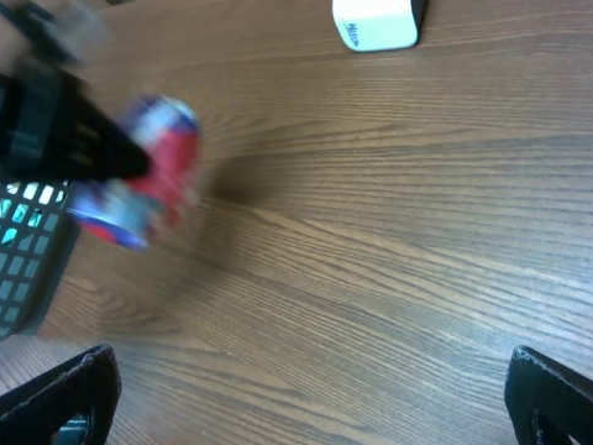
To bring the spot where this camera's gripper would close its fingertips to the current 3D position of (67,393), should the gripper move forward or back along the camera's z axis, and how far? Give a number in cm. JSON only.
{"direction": "back", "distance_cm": 1.8}

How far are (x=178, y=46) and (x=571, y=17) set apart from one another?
581mm

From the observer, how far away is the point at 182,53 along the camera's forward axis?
0.679 m

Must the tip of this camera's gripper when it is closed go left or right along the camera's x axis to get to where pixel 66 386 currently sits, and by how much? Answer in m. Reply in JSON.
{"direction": "left", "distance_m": 0.047}

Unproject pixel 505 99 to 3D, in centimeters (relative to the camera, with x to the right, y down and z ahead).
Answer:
(19.5, -11.4, 36.3)

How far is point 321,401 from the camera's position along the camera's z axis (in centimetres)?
36.5

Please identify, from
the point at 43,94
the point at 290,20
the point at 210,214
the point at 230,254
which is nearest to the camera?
the point at 43,94

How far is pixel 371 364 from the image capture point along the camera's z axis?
0.353 m

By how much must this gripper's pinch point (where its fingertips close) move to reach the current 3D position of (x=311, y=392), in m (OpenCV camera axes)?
(0.012, 0.124, 0.278)

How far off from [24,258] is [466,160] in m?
0.610

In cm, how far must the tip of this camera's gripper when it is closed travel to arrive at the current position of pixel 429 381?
27.0

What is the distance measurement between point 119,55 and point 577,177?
32.03 inches

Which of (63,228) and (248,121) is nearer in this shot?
(248,121)

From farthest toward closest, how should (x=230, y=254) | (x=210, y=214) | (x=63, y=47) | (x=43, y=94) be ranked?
1. (x=210, y=214)
2. (x=230, y=254)
3. (x=63, y=47)
4. (x=43, y=94)

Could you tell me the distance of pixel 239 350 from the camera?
431 mm

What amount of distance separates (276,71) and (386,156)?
0.733ft

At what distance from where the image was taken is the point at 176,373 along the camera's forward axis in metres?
0.465

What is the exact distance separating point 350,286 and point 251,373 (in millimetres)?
139

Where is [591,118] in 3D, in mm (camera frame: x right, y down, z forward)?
(245, -87, 320)

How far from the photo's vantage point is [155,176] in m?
0.351

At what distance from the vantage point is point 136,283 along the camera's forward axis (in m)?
0.551

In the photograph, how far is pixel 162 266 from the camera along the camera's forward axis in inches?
21.08

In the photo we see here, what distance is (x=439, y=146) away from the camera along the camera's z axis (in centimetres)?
38.3

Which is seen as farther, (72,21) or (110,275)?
(110,275)

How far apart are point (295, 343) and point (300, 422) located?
0.233 feet

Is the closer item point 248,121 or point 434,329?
point 434,329

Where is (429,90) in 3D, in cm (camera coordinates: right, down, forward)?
(13.8, -13.6, 40.9)
